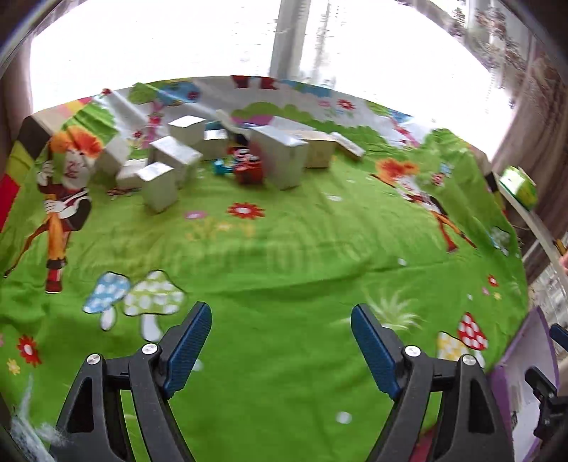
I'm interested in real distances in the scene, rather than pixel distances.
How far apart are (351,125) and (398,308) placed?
17.01 inches

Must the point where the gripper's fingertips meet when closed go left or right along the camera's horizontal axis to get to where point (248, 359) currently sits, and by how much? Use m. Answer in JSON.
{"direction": "left", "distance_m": 0.022}

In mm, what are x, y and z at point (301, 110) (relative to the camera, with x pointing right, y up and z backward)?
(47, 302, -420)

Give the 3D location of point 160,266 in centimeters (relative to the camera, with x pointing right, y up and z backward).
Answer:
(-10.8, -1.9, -17.6)

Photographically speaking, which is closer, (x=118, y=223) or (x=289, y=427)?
(x=289, y=427)

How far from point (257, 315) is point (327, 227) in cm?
13.1

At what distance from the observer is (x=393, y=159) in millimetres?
416

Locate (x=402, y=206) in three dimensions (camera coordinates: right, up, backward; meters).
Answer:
(0.199, 0.064, -0.313)

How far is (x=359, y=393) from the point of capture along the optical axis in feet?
0.414

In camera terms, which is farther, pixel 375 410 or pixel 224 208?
pixel 224 208

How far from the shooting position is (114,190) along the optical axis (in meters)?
0.243

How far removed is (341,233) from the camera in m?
0.240

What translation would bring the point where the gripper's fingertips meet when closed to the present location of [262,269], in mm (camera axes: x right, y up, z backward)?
(-15, 14, -61)

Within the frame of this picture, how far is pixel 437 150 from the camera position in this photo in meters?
0.369

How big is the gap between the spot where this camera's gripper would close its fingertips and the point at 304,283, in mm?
60

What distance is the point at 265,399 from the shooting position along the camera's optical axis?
0.389 feet

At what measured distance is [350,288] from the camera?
0.624ft

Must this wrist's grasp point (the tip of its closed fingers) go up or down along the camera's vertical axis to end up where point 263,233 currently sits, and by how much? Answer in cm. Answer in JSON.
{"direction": "up", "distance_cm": 4.8}

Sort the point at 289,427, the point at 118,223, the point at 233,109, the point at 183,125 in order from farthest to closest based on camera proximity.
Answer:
the point at 233,109
the point at 183,125
the point at 118,223
the point at 289,427

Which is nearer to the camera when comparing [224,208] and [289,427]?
[289,427]

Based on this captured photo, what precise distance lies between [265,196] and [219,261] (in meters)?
0.116

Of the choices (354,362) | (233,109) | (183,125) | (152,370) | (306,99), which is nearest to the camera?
(152,370)

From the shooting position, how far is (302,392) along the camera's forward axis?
125 mm

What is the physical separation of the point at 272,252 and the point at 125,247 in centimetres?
15.3

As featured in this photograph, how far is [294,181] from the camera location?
0.284 meters

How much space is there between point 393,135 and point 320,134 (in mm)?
268

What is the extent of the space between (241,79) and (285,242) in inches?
16.17
